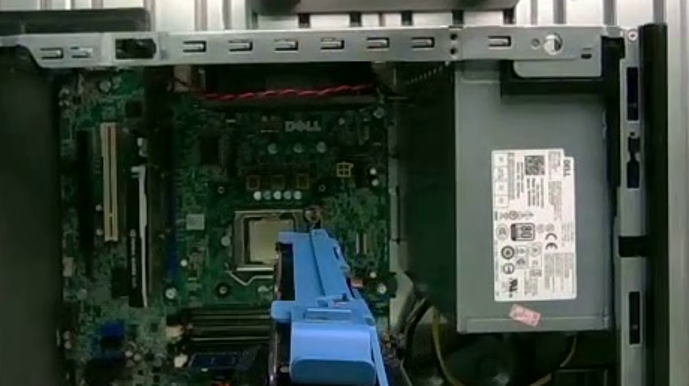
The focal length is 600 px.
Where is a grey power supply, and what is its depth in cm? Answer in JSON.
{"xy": [526, 207], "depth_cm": 30.1}
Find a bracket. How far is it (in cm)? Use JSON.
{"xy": [324, 326], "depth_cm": 14.1}
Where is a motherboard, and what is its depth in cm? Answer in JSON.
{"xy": [255, 207], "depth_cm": 43.9}
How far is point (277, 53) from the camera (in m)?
0.284
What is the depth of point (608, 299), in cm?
30.0
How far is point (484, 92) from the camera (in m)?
0.300
